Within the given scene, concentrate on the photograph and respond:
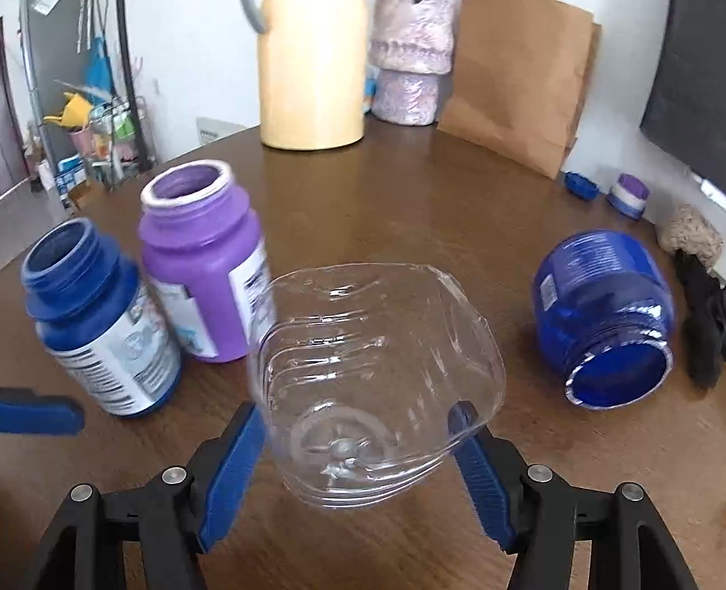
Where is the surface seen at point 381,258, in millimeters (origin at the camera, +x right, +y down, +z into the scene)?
(13, -27, 255)

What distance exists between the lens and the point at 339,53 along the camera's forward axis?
0.322m

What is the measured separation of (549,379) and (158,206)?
22.6cm

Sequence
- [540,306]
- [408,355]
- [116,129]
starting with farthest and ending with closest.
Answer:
1. [116,129]
2. [408,355]
3. [540,306]

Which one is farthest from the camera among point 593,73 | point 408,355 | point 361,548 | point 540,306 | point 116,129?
point 116,129

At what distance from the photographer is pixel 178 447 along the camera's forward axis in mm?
143

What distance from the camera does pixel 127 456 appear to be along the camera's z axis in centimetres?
13.4

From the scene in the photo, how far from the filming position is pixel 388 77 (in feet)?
1.505

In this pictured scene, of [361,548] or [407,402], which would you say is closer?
[361,548]

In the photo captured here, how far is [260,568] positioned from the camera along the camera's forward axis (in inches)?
4.23

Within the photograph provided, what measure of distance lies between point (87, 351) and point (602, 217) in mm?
506

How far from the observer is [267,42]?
30.6cm

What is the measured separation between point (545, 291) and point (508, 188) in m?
0.253

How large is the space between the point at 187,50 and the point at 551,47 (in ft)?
3.799

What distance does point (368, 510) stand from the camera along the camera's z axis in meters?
0.132

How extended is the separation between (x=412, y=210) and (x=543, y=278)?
16.6cm

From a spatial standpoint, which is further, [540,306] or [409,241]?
[409,241]

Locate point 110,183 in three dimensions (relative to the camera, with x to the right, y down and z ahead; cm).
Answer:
(-130.7, -60.4, 137.1)

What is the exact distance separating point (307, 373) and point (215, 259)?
0.261 feet

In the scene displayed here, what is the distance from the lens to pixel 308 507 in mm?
131

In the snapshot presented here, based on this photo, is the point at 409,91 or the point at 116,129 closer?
the point at 409,91

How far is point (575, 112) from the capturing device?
0.356 meters

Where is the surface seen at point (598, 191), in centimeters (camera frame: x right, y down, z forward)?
(32.3, -14.6, 37.8)
